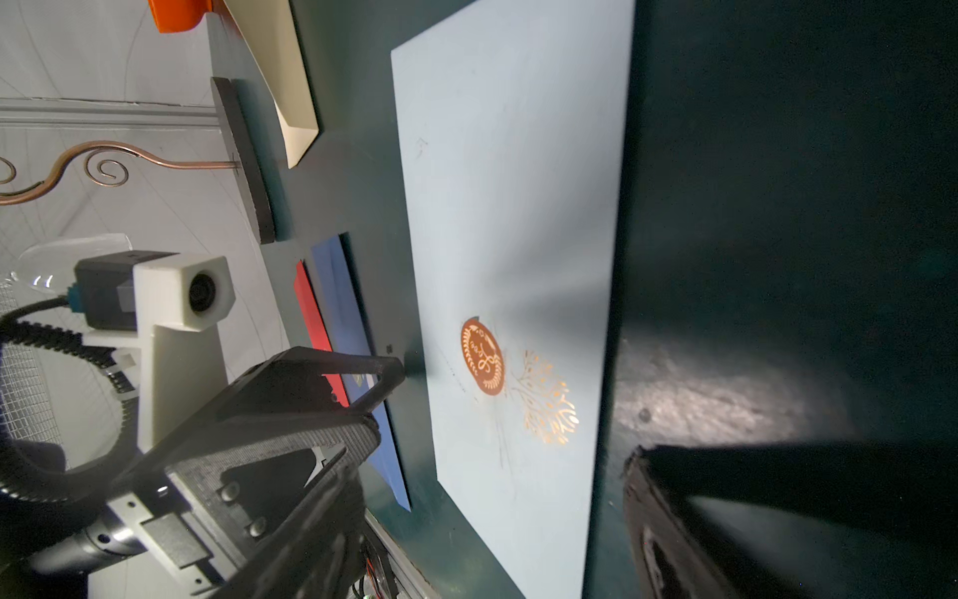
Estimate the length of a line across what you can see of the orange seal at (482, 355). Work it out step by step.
Physical span ≈ 3.1 cm
Edge pixels: (467, 321), (499, 392)
Span in the image = √((499 - 467)² + (392 - 321)²) = 78 px
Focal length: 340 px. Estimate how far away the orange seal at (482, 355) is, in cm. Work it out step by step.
Distance from the camera = focal length × physical span / span in the image = 340 × 3.1 / 78 = 13.5 cm
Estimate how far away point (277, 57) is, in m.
0.21
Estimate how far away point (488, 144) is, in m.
0.11
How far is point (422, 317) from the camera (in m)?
0.17
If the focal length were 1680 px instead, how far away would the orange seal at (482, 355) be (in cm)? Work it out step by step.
Distance from the camera = focal length × physical span / span in the image = 1680 × 3.1 / 78 = 66.8 cm
